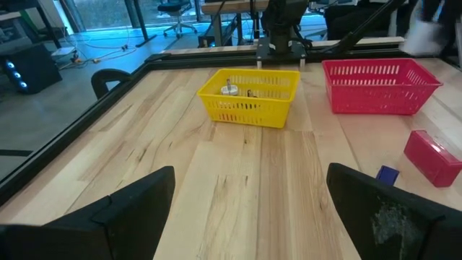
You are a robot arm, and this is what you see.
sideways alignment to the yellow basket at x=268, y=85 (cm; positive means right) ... +5.7
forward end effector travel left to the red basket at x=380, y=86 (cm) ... 24.9
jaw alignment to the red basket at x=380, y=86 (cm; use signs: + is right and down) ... [+20.7, -0.3]
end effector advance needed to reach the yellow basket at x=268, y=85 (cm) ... 34.4
